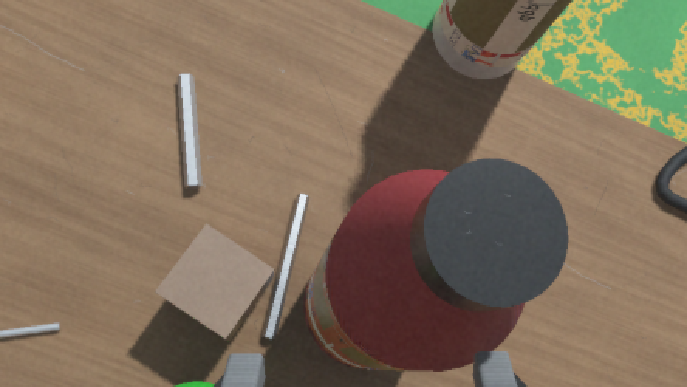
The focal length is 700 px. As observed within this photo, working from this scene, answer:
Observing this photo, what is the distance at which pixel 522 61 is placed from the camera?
13.53 inches

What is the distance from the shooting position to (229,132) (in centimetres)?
31.7

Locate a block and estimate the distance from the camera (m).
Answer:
(217, 282), 0.269 m

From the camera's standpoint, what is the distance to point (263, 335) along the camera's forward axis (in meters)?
0.294

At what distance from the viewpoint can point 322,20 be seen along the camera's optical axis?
1.100 ft

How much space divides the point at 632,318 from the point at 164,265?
0.700 feet

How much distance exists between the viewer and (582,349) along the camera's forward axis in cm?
31.2

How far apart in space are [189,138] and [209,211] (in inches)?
1.29

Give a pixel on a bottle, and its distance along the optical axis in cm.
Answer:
(457, 251), 13.4 cm

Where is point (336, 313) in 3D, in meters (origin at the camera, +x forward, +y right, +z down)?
(0.194, -0.002, 0.033)

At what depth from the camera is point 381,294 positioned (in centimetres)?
16.6

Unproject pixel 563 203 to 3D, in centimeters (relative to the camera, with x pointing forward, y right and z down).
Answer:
(32.8, 10.6, 0.5)

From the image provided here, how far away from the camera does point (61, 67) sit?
31.5cm

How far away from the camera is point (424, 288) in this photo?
6.02 inches

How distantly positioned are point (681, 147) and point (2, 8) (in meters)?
0.327
